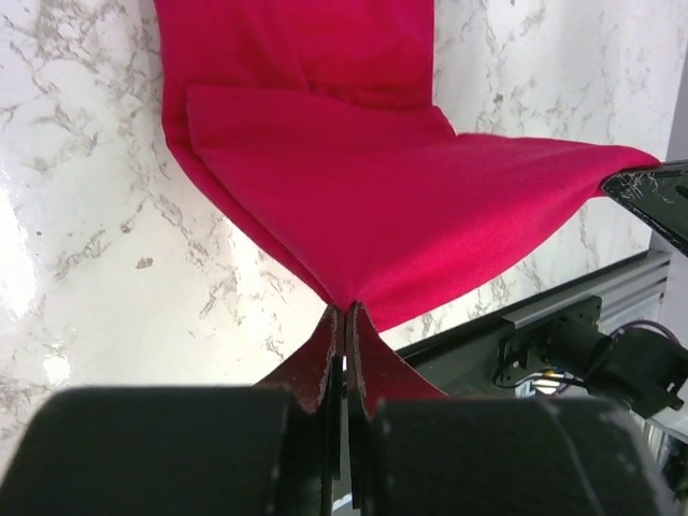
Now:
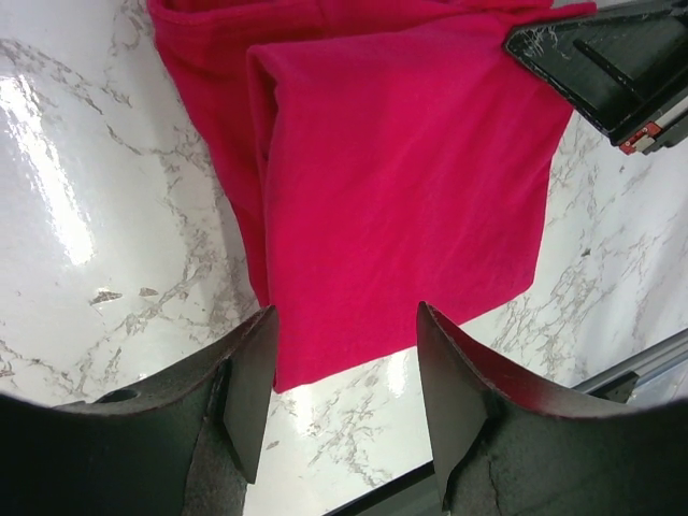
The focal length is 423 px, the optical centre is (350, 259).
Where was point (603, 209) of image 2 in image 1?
[504, 46]
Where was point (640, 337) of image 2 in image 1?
[590, 246]
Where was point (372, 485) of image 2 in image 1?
hidden
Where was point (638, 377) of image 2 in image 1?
[601, 303]
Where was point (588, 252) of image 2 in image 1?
[500, 99]
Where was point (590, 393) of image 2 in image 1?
[552, 313]
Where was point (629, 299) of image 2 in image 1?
hidden
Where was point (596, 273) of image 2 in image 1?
[516, 133]
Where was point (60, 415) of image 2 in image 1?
on the gripper
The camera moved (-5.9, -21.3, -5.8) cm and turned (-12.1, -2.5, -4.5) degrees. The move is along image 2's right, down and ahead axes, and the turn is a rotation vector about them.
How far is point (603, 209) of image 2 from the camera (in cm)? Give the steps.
Same point in image 1: (504, 46)
Lens distortion: small
With the camera's turn undone = (504, 46) rotated by (12.1, 2.5, 4.5) degrees = (572, -71)
Shift in y = -71 - 209 = -280 px
Pixels from centre = -71 - 259 = -330 px
Depth = (focal length * move down - pixels from centre * move ahead) / shift = (423 * (-21.3) - (-330) * (-5.8)) / (-280) = (-9009.9 - 1914) / (-280) = -10923.9 / (-280) = 39.0 cm
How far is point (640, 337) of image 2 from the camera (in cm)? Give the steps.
Same point in image 1: (590, 246)
Lens distortion: small
With the camera's turn undone = (590, 246) rotated by (12.1, 2.5, 4.5) degrees = (625, 174)
Shift in y = 174 - 337 = -163 px
Pixels from centre = 174 - 259 = -85 px
Depth = (focal length * move down - pixels from centre * move ahead) / shift = (423 * (-21.3) - (-85) * (-5.8)) / (-163) = (-9009.9 - 493) / (-163) = -9502.9 / (-163) = 58.3 cm
